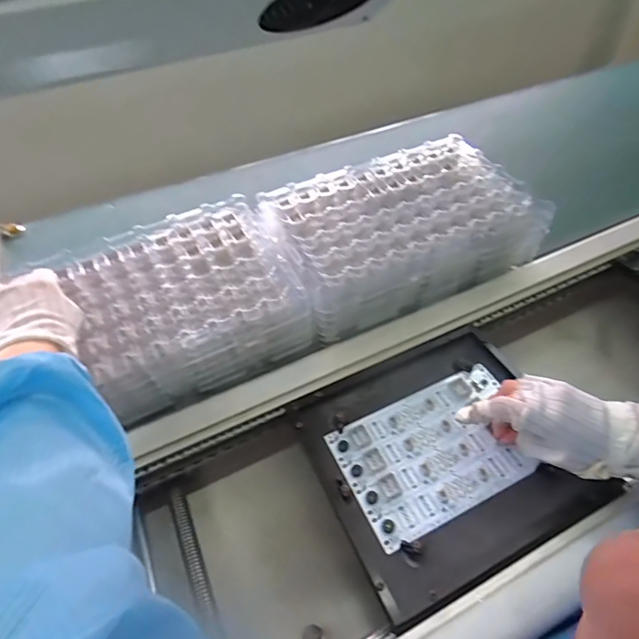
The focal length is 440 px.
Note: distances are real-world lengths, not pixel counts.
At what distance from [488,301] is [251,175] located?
47.5 centimetres

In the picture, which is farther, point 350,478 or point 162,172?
point 162,172

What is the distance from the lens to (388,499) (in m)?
0.43

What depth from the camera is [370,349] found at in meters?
0.54

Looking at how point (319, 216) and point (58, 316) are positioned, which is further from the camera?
point (319, 216)

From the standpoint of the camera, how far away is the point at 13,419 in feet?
0.96

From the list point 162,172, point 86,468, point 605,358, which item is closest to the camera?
point 86,468

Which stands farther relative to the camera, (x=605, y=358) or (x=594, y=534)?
(x=605, y=358)

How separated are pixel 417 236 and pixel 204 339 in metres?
0.30

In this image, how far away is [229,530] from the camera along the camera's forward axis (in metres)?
0.53

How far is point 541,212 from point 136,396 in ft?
1.81

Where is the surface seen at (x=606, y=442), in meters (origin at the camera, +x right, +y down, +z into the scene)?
(0.247, 0.106, 0.382)

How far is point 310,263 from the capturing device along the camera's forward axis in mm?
537

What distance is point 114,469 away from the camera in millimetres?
331

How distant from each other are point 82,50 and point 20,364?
290 mm

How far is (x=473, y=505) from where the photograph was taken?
1.400ft

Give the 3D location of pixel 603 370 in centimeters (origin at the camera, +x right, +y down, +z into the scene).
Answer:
(42.5, 7.7, 66.5)

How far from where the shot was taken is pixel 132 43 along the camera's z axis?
1.320 ft

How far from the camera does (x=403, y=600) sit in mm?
378

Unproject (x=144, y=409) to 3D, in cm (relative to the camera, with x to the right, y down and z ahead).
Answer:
(-19.7, 10.1, 50.1)

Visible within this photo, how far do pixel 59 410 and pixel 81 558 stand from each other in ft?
0.40

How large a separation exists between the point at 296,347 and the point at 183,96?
25.98 inches

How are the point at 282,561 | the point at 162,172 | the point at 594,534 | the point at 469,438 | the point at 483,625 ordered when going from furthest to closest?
the point at 162,172
the point at 282,561
the point at 469,438
the point at 594,534
the point at 483,625
